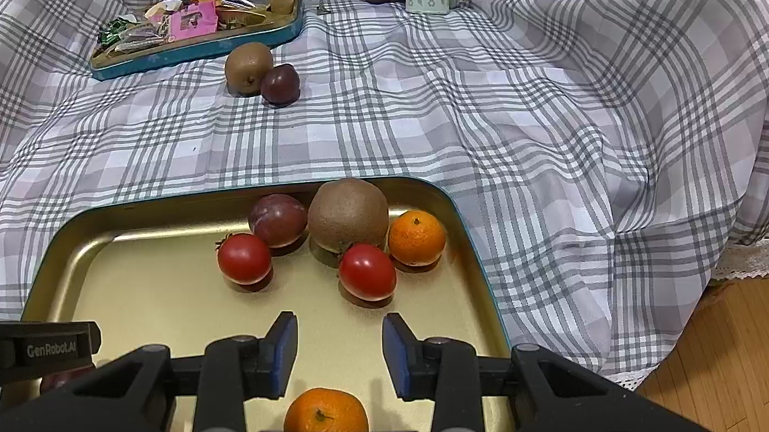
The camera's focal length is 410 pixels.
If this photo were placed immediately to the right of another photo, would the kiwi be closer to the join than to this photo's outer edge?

Yes.

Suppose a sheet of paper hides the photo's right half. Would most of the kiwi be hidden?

No.

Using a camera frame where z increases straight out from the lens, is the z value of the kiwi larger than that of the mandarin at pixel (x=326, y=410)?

Yes.

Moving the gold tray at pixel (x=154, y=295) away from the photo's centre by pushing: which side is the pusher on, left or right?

Right.

